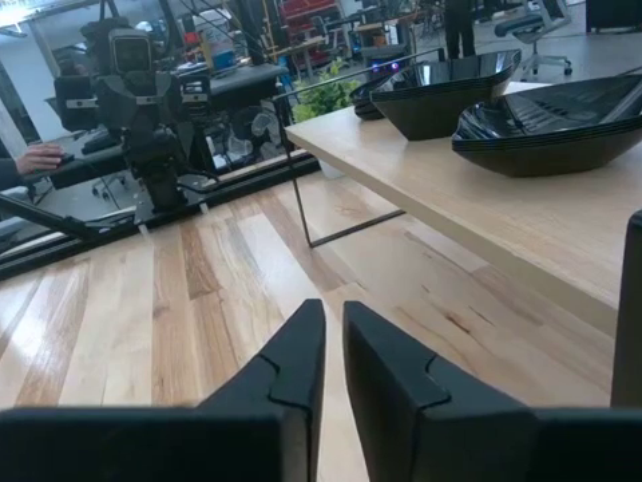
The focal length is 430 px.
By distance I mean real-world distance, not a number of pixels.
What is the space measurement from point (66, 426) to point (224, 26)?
5.225ft

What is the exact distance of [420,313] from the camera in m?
0.374

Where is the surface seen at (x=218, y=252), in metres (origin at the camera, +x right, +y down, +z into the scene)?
(-0.138, 0.015, 0.569)

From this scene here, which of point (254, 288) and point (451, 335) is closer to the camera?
point (451, 335)

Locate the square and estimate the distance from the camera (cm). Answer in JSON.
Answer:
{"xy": [444, 91], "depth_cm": 27.8}

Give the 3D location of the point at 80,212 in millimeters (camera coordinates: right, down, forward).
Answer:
(-464, -56, 796)

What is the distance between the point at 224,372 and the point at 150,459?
13.46 inches

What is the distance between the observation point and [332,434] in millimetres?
283

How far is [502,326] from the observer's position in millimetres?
342

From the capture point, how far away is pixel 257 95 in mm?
1172

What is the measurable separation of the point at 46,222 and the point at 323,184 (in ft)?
1.491

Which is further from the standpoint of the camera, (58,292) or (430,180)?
(58,292)

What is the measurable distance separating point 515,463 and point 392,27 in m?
4.451

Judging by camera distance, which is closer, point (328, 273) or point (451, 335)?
point (451, 335)

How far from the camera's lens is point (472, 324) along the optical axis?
0.350m

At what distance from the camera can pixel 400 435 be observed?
66 millimetres

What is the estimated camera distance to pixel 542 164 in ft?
0.672

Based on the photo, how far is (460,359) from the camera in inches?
12.61
